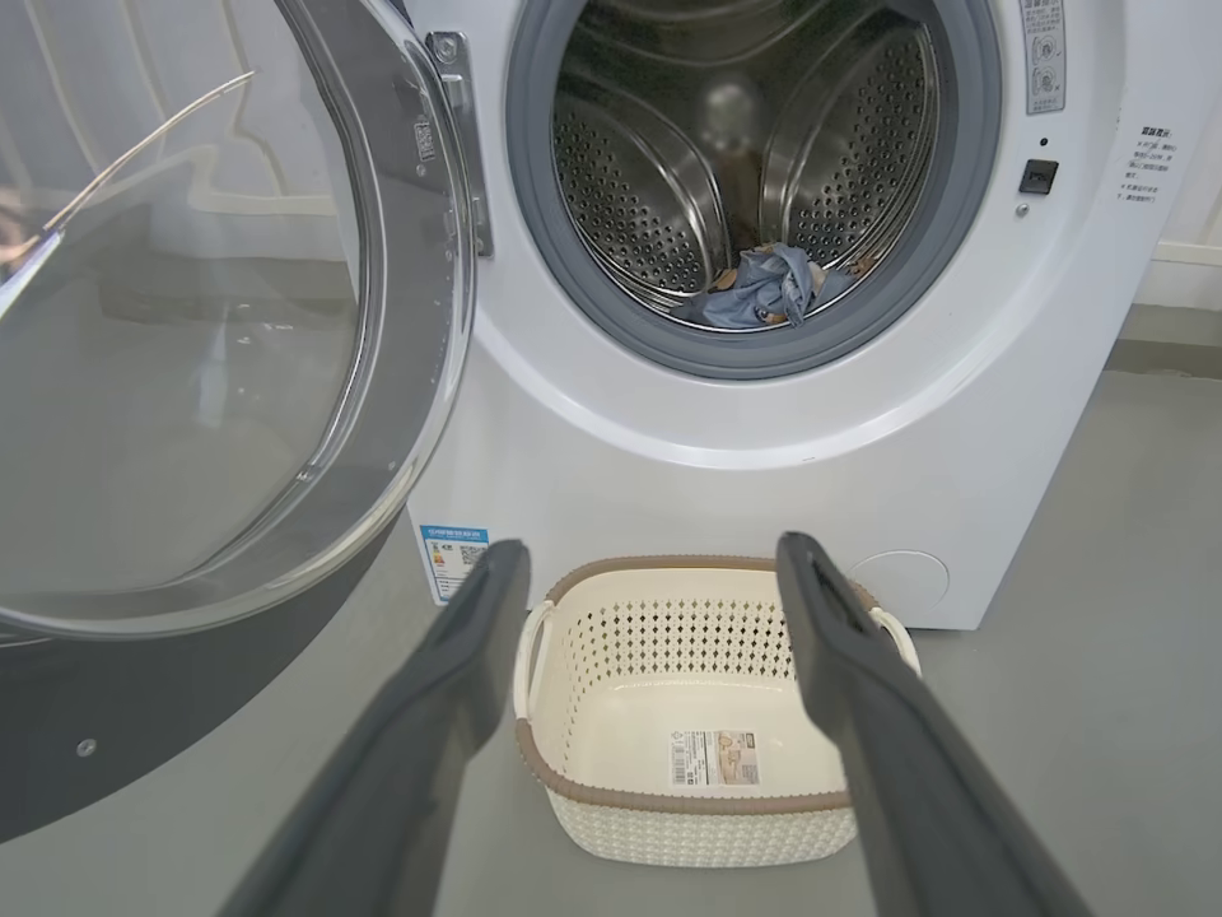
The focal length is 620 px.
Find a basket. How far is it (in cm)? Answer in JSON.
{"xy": [686, 766], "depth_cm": 52.1}
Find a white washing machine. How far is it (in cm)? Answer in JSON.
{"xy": [946, 142], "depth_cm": 38.9}
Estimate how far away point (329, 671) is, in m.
0.589
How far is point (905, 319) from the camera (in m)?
0.456
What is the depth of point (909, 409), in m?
0.487
